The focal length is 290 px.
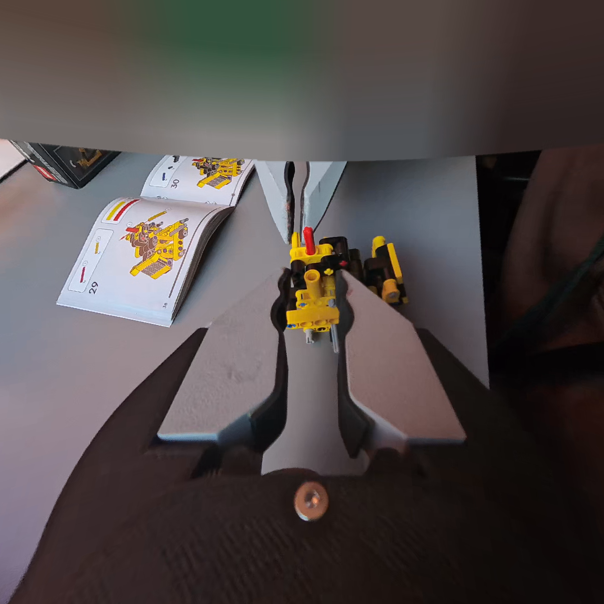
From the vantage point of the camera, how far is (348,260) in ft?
0.53

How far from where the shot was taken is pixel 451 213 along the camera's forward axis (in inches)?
8.88

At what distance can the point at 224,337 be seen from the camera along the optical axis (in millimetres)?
92

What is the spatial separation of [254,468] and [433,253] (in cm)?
19.7

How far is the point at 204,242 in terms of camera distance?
22.9cm

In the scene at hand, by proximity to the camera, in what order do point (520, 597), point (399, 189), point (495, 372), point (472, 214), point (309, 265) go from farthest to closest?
1. point (399, 189)
2. point (472, 214)
3. point (495, 372)
4. point (309, 265)
5. point (520, 597)

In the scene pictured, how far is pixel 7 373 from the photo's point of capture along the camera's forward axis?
20.3 centimetres

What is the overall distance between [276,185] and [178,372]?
0.368 ft

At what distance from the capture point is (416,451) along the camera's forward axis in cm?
6.1

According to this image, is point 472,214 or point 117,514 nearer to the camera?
point 117,514

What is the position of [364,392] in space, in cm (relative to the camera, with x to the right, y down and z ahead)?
(1.6, 2.3, 7.3)

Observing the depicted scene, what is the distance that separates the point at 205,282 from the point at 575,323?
225 mm

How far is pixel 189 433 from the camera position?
0.07 m

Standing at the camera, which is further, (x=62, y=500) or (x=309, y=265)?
(x=309, y=265)

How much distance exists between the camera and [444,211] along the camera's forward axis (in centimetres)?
22.8

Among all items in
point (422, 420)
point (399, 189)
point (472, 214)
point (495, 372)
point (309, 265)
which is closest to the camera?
point (422, 420)

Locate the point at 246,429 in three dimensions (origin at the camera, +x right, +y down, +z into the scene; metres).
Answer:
(-0.013, 0.029, 0.068)

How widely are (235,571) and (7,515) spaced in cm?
19.7

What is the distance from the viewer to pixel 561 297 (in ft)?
0.46

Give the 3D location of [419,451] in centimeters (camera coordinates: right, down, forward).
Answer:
(2.5, 3.1, 6.1)

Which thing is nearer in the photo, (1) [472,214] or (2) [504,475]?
(2) [504,475]

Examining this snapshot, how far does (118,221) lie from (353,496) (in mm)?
268

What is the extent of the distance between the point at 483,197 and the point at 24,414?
1.477 ft
